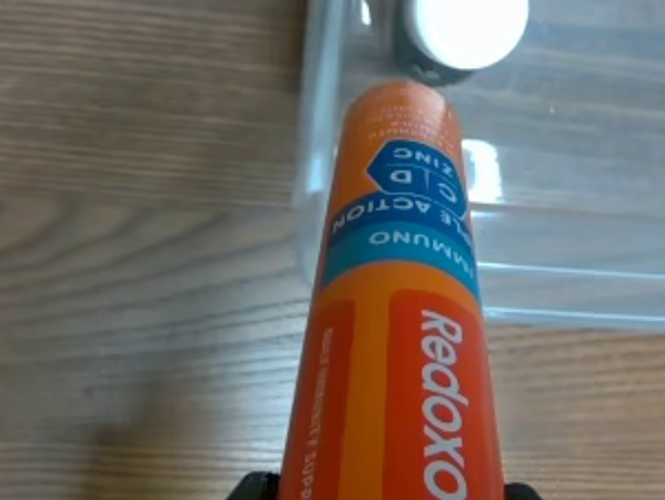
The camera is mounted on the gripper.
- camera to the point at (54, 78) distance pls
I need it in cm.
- 29.0 centimetres.
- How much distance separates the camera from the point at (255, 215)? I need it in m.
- 0.313 metres.
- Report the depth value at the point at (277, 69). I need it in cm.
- 29.2 centimetres.
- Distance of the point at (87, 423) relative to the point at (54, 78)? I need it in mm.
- 159 millimetres.
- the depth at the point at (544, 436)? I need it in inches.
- 14.2 inches.
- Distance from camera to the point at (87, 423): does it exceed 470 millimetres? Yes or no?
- No.
